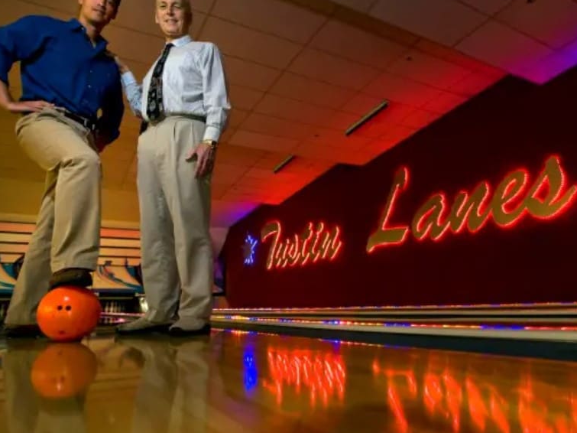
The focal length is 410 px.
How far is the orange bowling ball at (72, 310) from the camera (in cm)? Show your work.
Endpoints: (36, 313), (100, 313)
Physical span ~ 21.2 cm
Span in pixels = 100 - 36 = 64 px
Distance from the camera = focal length * physical span / span in pixels = 410 * 21.2 / 64 = 135.8 cm
